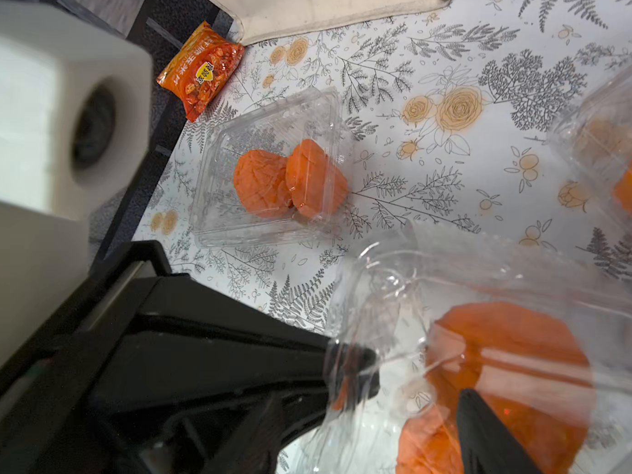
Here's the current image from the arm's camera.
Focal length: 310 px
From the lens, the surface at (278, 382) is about 10 centimetres away.
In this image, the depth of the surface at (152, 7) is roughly 54 centimetres.
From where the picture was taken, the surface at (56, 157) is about 6 centimetres away.
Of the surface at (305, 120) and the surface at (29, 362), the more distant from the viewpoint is the surface at (305, 120).
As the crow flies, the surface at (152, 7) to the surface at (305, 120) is 38 centimetres.
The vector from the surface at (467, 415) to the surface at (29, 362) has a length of 11 centimetres.
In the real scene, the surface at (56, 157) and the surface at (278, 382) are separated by 7 centimetres, point to point.
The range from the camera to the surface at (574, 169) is 19 centimetres.
